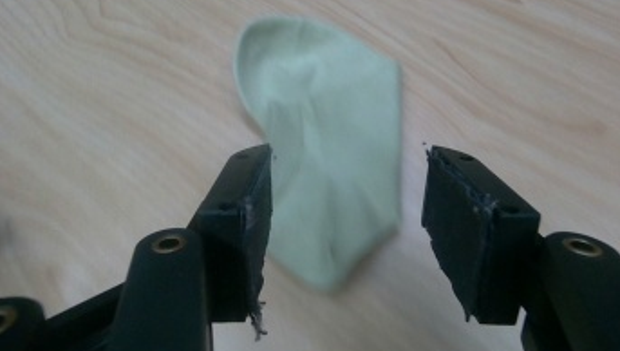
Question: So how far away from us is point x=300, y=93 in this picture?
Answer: 0.215 meters

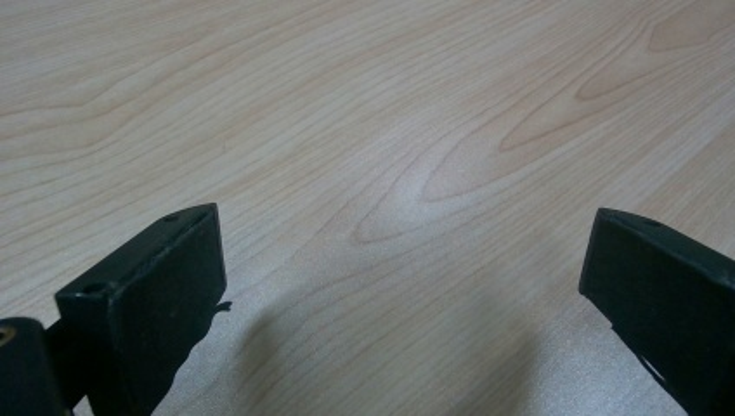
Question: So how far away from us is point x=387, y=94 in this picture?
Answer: 0.161 meters

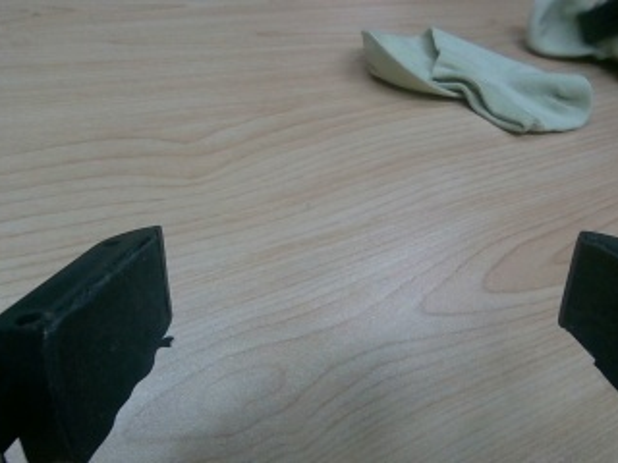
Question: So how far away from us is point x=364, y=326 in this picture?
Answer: 0.141 meters

